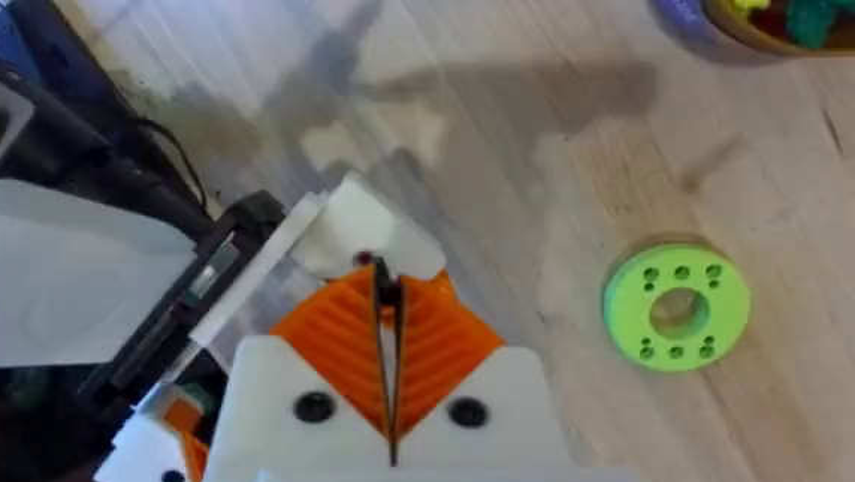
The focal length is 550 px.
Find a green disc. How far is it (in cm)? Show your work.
Location: (673, 342)
Endpoints: (603, 307), (749, 307)
Span in pixels = 749 − 603 = 146 px
Physical span ≈ 9.2 cm
Depth = focal length × physical span / span in pixels = 550 × 9.2 / 146 = 34.7 cm
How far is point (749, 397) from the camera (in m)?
0.40
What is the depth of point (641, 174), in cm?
35.8
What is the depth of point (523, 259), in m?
0.39
